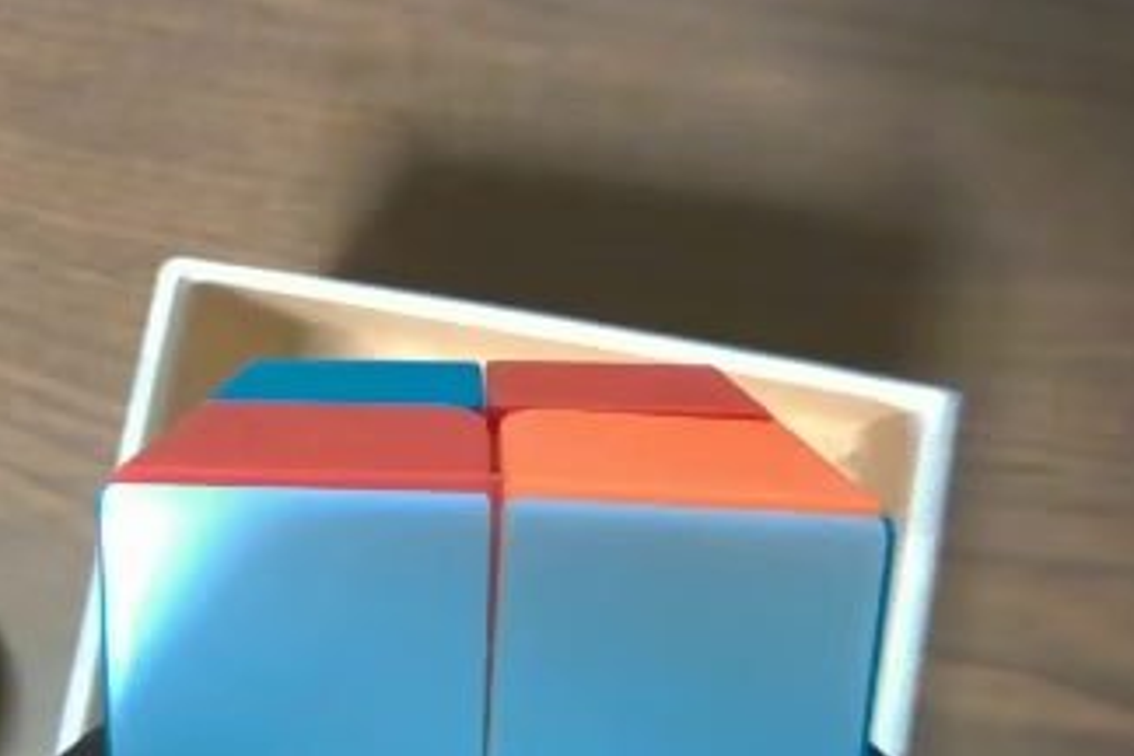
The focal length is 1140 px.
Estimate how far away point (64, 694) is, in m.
0.381
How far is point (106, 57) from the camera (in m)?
0.399
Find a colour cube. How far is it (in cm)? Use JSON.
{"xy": [498, 586], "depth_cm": 7.2}
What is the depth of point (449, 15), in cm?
37.8
